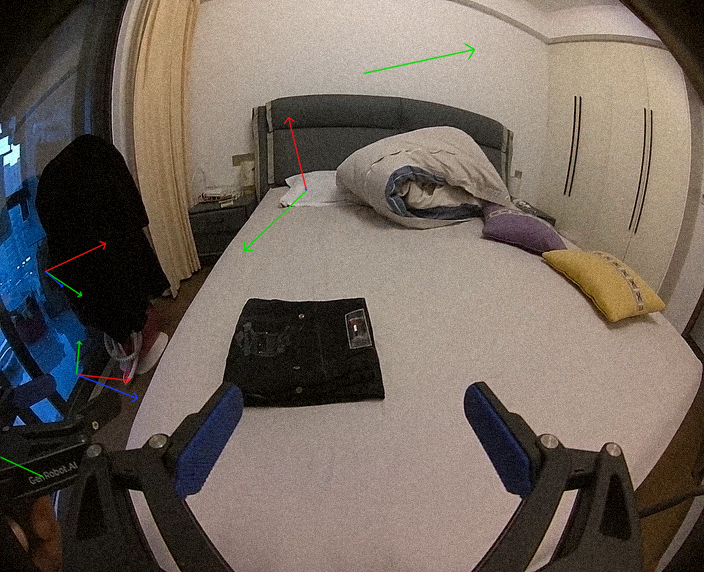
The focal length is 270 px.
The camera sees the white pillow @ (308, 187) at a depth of 140 centimetres.
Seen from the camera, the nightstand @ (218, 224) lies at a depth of 167 centimetres.
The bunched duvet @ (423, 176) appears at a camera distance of 104 centimetres.
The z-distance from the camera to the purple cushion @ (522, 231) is 94 centimetres.
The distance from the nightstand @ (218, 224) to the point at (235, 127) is 77 centimetres.
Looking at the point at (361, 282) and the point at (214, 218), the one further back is the point at (214, 218).
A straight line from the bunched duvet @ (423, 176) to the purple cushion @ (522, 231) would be 48 centimetres long.
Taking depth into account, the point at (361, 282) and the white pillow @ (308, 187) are 94 centimetres apart.
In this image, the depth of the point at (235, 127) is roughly 160 centimetres.
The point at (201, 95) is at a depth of 139 centimetres.
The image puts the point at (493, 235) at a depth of 101 centimetres.
